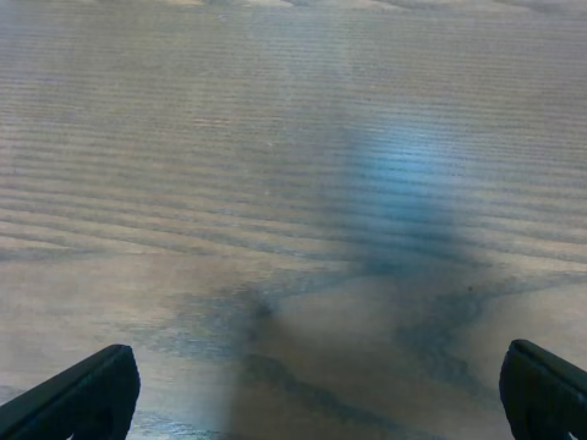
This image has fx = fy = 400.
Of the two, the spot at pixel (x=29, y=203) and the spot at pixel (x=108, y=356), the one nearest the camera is the spot at pixel (x=108, y=356).
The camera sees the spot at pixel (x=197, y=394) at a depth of 16.8cm.
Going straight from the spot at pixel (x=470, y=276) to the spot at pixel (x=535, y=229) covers 4.3cm.
